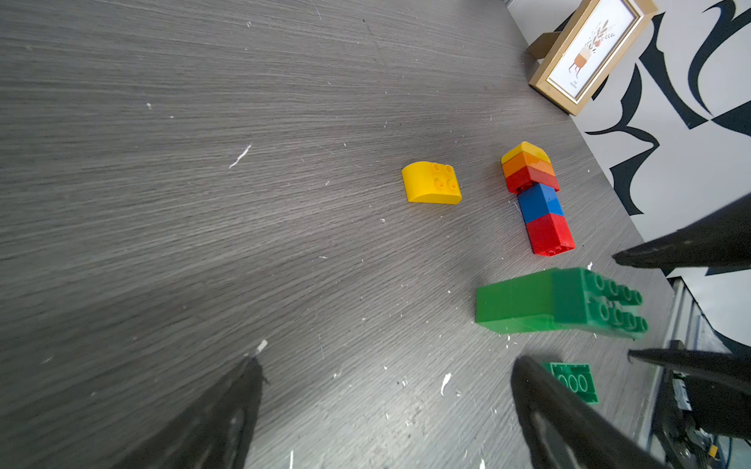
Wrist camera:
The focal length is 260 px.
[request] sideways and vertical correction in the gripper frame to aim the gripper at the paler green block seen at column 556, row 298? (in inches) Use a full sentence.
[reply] It's 4.6 inches right and 1.2 inches down in the gripper's frame.
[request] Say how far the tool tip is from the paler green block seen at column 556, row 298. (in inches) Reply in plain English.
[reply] Around 5.5 inches to the paler green block seen at column 556, row 298.
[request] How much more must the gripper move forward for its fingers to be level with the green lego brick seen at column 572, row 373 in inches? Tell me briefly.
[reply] 3.9 inches or so.
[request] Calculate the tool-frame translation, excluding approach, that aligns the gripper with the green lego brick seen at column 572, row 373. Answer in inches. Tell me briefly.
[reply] The gripper should go 7.1 inches right and 5.6 inches down.
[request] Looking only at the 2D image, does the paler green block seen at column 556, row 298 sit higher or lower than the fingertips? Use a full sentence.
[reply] In the 2D image, the paler green block seen at column 556, row 298 appears higher than the fingertips.
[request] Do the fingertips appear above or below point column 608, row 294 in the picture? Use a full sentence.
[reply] In the picture, the fingertips are below point column 608, row 294.
